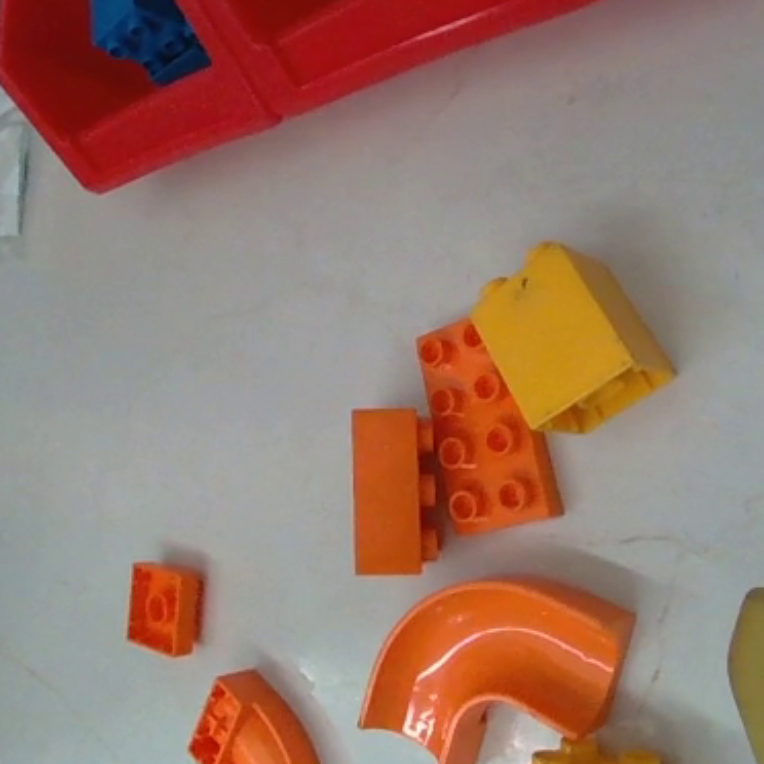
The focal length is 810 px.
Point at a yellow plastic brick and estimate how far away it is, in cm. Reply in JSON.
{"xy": [569, 346], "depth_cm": 20.2}
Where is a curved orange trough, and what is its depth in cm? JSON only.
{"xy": [539, 647], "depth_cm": 21.7}
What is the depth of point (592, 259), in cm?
22.1
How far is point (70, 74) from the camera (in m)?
0.356
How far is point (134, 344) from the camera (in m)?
0.376
